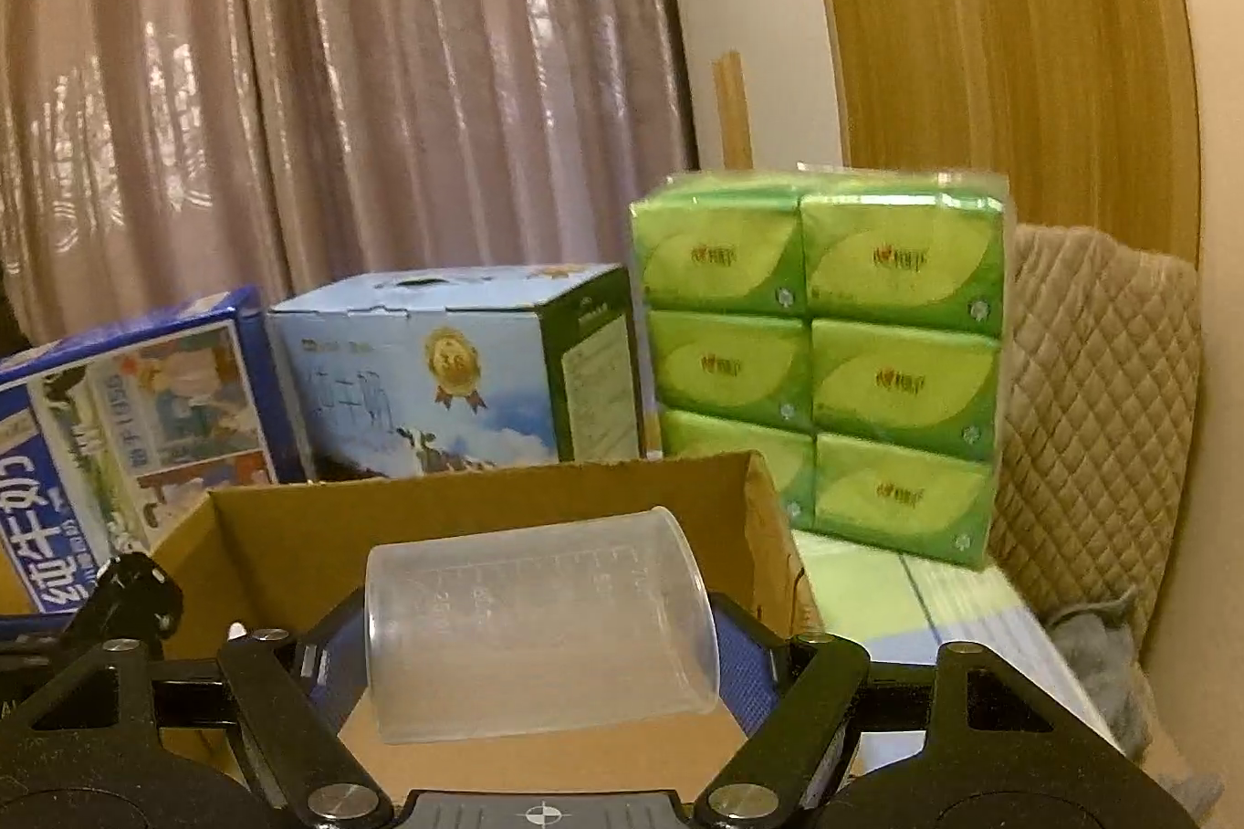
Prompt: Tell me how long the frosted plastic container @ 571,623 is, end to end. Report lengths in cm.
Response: About 6.3 centimetres.

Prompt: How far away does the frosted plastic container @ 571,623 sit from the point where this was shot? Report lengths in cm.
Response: Estimated at 12.2 centimetres.

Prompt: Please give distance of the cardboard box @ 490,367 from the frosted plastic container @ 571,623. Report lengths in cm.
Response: roughly 31.3 centimetres

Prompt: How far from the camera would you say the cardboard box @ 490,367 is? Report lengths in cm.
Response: It's 42.2 centimetres away.

